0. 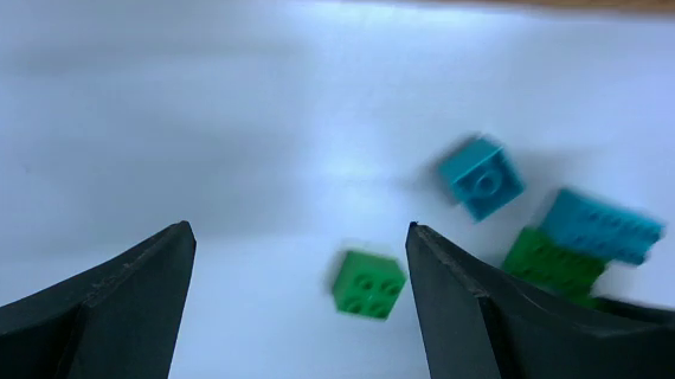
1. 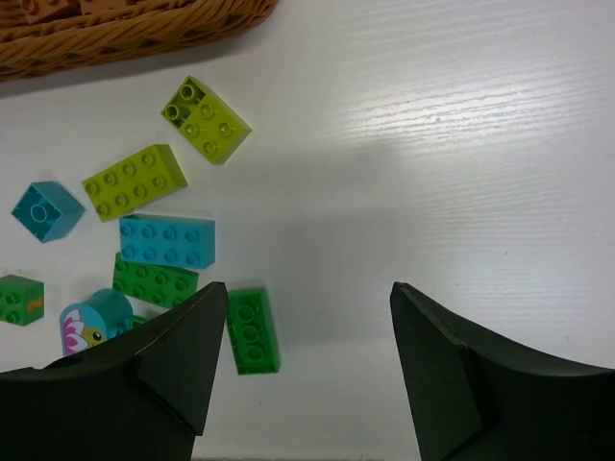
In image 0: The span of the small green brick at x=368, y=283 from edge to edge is 3.8 cm.
